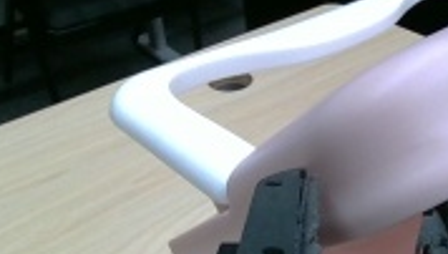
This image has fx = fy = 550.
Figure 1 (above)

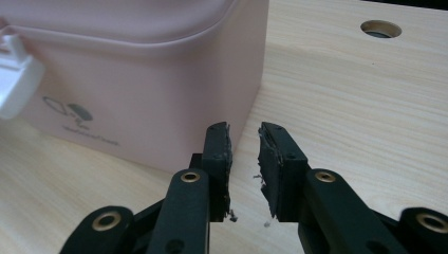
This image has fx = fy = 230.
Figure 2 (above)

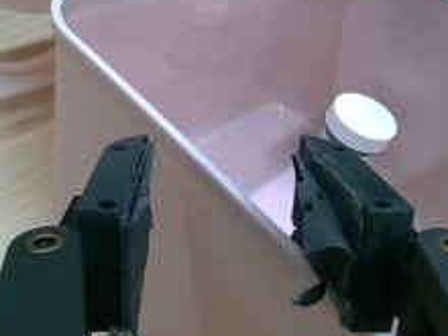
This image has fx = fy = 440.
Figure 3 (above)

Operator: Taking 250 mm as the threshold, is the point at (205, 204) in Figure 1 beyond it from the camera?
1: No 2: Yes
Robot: 2
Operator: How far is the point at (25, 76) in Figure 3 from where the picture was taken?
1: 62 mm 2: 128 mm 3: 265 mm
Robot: 3
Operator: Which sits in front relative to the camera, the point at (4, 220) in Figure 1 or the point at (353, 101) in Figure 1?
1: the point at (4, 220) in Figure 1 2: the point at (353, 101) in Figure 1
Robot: 2
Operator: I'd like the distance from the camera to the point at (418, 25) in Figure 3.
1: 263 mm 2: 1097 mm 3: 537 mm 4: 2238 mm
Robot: 1
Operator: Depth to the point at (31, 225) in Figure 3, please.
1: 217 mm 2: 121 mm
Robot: 1
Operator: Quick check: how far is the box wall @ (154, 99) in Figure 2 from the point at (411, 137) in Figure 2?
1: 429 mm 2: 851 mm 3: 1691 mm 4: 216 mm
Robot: 4
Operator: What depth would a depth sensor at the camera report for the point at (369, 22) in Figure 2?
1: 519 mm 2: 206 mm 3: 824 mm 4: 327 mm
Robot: 4
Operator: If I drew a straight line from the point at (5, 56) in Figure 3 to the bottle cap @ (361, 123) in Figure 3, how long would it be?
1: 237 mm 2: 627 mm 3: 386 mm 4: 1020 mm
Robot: 1
